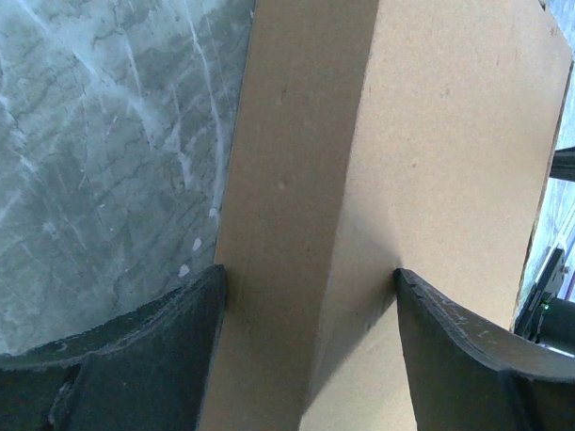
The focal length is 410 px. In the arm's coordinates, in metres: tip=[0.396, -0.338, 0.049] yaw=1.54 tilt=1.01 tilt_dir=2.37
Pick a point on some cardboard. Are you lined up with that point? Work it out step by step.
Cardboard: at (403, 91)
Where the gripper would land, going straight down: (309, 276)
Offset right in the picture ≈ 0.016 m
Offset up in the picture ≈ 0.064 m
Picture right, in the arm's axes = (cos(yaw), sin(yaw)) = (cos(1.54), sin(1.54)) = (0.031, 1.000)
Picture up, in the arm's axes = (-sin(yaw), cos(yaw)) = (-1.000, 0.031)
Move = offset right * picture right + offset up * picture up = 0.016 * (0.031, 1.000) + 0.064 * (-1.000, 0.031) = (-0.064, 0.018) m
Target = tip + move = (0.396, -0.338) + (-0.064, 0.018) = (0.332, -0.320) m
Distance to move = sqrt((-0.064)^2 + 0.018^2) = 0.066 m
Lined up (within 0.02 m)? 0.066 >= 0.02, so no
